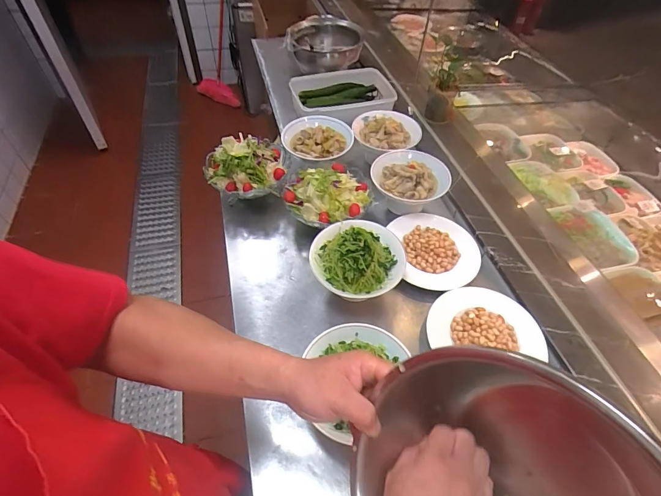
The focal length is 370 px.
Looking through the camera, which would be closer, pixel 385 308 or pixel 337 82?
pixel 385 308

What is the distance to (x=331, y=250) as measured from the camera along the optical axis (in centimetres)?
74.9

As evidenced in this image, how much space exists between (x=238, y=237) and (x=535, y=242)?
0.746 meters

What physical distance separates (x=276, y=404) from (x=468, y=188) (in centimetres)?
77.0

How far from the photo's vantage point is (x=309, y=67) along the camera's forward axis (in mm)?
1451

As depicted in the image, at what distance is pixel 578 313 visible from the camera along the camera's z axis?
80.5cm

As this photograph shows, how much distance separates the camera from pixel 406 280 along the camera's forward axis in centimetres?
81.8

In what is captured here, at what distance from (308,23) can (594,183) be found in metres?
1.355

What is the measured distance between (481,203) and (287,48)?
1.050 m

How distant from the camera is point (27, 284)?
0.301 m

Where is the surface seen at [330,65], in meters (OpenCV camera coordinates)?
(-0.001, -0.692, 1.403)

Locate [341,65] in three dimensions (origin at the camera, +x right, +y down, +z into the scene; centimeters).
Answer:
(4.3, -72.5, 147.4)

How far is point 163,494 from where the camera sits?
31.2cm

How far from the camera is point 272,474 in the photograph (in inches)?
32.41

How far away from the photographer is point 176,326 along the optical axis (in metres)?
0.405

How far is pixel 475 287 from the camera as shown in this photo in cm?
81.5

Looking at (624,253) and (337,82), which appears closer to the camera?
(624,253)

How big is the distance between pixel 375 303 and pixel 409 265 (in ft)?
0.388

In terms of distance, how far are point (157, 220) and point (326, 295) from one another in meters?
1.629

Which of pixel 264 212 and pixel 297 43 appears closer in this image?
pixel 264 212

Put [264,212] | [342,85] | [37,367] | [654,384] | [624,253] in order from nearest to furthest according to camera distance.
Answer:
[37,367]
[654,384]
[264,212]
[624,253]
[342,85]

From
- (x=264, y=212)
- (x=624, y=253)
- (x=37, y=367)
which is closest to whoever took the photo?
(x=37, y=367)

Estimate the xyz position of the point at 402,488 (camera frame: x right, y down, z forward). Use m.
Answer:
(0.067, 0.222, 0.343)
